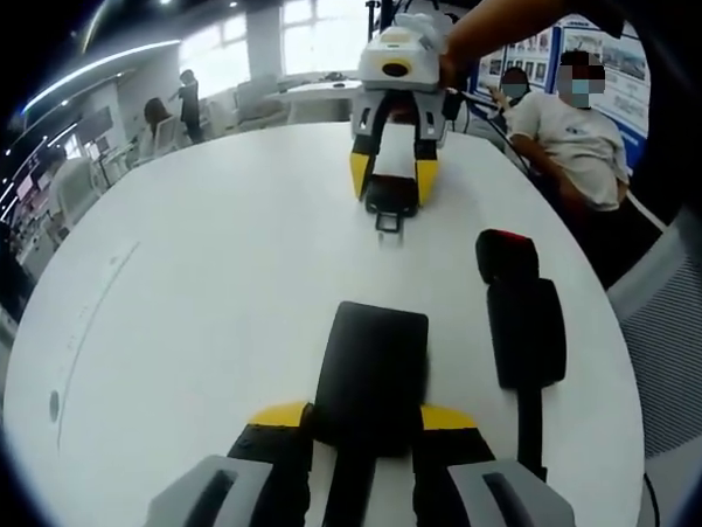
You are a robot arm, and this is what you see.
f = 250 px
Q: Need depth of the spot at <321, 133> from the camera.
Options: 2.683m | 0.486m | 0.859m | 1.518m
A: 0.486m
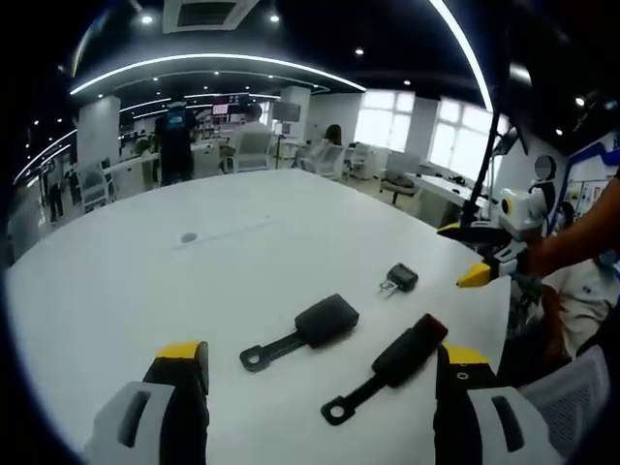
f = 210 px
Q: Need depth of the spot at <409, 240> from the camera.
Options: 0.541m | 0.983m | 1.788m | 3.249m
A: 0.541m
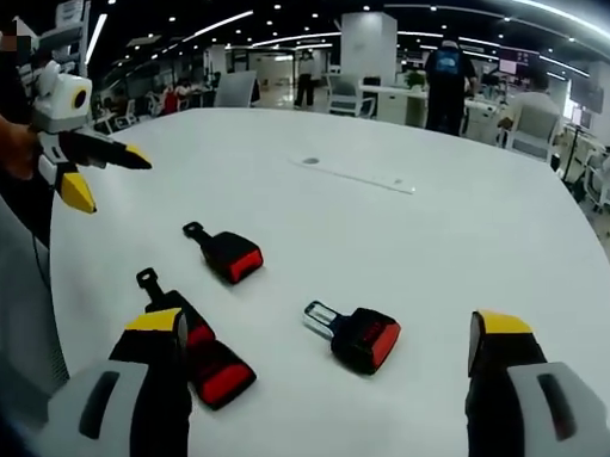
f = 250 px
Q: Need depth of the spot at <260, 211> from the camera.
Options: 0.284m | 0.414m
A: 0.414m
